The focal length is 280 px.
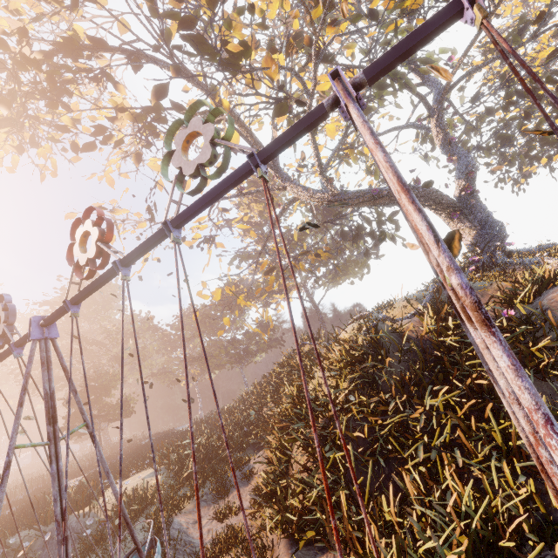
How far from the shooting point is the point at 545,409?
1212mm

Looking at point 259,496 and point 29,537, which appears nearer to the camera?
point 259,496

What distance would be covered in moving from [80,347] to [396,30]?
675 inches

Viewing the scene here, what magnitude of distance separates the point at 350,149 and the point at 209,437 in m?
21.6

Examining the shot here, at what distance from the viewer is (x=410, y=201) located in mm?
1826

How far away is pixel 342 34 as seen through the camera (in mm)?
11312

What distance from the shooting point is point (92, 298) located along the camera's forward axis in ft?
146

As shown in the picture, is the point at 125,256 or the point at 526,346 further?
the point at 526,346

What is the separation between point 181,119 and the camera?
3.68 meters

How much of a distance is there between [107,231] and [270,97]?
10694 millimetres

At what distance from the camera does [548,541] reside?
4.40 m

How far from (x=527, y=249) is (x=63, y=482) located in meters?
18.3

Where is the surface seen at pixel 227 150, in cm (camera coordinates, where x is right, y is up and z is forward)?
(-60, 150, 326)

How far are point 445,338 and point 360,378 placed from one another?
8.82 feet

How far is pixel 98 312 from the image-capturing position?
44.6m

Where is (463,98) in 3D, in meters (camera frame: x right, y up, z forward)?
(15.64, 15.34, 23.66)

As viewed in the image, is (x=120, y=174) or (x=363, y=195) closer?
(x=363, y=195)

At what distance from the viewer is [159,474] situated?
1479 centimetres

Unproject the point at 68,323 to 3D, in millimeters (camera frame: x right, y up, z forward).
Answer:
(-31461, -6579, 41688)

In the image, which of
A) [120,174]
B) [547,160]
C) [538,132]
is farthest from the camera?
[547,160]

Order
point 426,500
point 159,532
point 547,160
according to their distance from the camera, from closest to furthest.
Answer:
1. point 426,500
2. point 159,532
3. point 547,160

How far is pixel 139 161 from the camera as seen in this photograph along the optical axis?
16844 millimetres

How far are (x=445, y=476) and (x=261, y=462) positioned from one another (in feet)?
16.4
